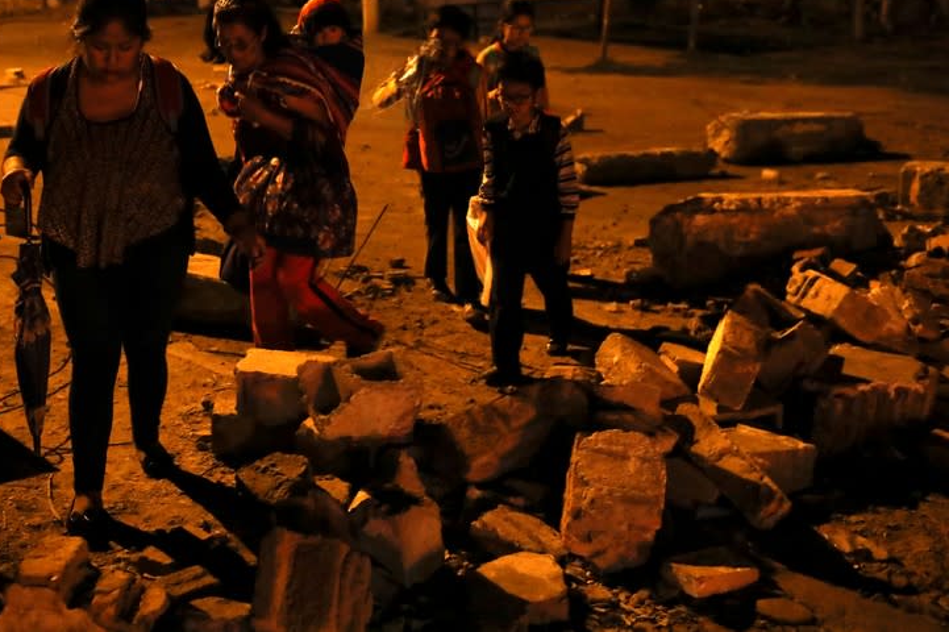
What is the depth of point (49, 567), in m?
3.84
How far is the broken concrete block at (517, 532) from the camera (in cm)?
440.2
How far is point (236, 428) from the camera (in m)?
4.98
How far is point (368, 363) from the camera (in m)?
4.91
